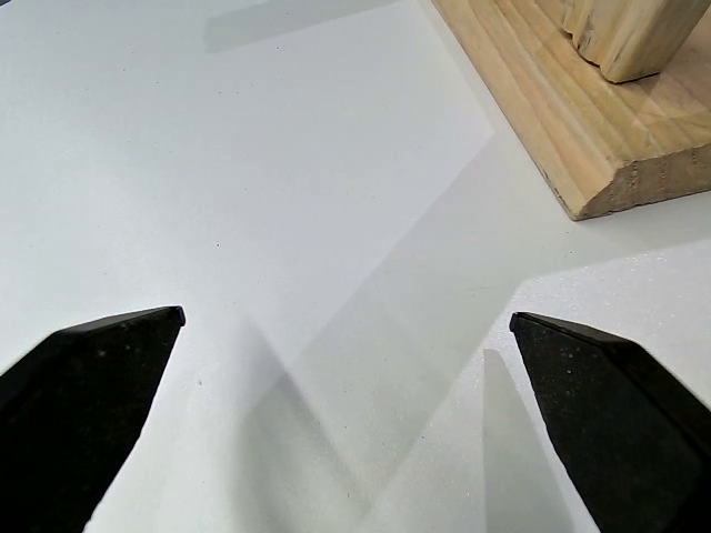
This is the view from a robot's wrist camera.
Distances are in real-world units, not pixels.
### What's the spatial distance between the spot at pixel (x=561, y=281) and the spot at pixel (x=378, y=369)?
About 7 cm apart.

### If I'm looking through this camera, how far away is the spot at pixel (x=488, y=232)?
I'd say 12 cm.

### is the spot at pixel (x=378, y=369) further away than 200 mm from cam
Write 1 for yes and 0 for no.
0

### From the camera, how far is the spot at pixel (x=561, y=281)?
I'd estimate 11 cm.

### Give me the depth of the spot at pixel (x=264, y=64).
Maybe 17 cm.

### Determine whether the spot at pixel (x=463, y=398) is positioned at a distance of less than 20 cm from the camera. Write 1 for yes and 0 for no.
1

